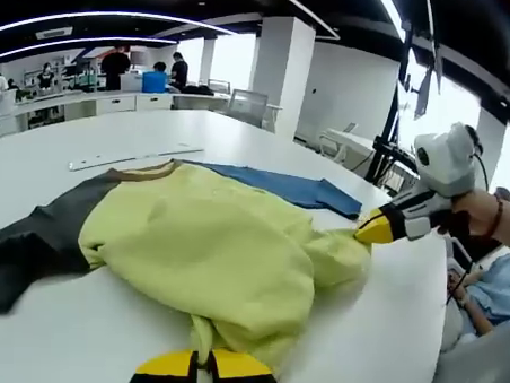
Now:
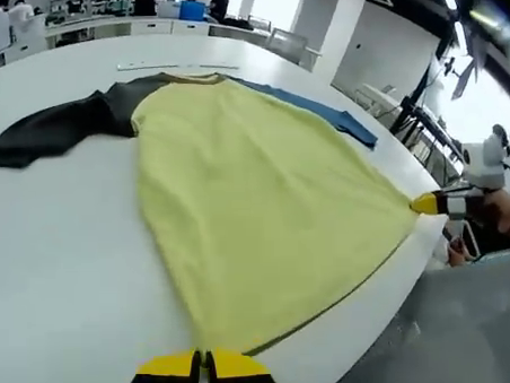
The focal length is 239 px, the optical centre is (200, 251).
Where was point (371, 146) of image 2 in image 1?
[355, 217]
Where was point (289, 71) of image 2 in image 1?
[253, 138]
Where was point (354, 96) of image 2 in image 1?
[320, 145]
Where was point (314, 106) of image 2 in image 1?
[286, 183]
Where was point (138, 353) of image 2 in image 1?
out of view
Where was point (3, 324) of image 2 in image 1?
out of view
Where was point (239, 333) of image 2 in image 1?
out of view
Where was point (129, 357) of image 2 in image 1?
out of view
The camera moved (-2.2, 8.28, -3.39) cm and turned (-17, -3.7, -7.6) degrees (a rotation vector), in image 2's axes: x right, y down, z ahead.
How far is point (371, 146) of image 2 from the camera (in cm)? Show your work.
Same point in image 1: (355, 217)
Lens distortion: too large to triangulate
Depth by eye ≈ 35.8 cm
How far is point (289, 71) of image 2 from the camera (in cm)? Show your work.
Same point in image 1: (253, 138)
Lens distortion: too large to triangulate
Depth by eye ≈ 56.4 cm
